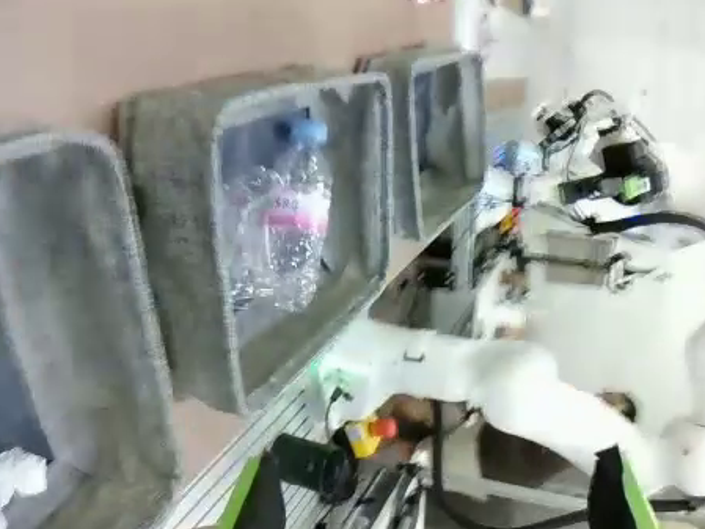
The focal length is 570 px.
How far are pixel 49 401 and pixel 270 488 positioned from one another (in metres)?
0.239

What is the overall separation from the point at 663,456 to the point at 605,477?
2.664ft

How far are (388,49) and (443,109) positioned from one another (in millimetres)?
182

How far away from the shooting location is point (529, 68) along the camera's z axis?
2773mm

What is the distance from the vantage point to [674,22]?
2.620 metres

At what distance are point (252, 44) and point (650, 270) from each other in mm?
2114

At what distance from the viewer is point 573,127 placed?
1672 millimetres

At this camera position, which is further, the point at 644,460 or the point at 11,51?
the point at 644,460

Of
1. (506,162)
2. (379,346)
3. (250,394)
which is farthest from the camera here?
(506,162)

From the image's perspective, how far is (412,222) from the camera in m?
0.669

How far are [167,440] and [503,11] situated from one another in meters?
2.162

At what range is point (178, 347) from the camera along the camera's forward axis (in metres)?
0.377

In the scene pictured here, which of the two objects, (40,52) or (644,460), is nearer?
(40,52)

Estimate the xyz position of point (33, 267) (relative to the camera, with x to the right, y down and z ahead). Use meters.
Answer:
(-0.178, -0.002, 0.283)

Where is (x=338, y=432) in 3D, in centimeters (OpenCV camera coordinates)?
(-2.9, 31.4, 103.5)

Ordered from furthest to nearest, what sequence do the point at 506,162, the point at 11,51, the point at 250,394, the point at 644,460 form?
the point at 506,162
the point at 644,460
the point at 250,394
the point at 11,51

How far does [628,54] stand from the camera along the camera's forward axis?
2.813m

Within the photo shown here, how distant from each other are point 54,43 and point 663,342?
11.928 feet

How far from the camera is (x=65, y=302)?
0.296m

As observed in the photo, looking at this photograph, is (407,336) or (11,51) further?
(407,336)

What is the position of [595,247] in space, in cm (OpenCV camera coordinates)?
(102.2, -8.7, 225.0)

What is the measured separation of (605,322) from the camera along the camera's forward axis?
130.63 inches

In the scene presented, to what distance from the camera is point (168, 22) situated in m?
0.360
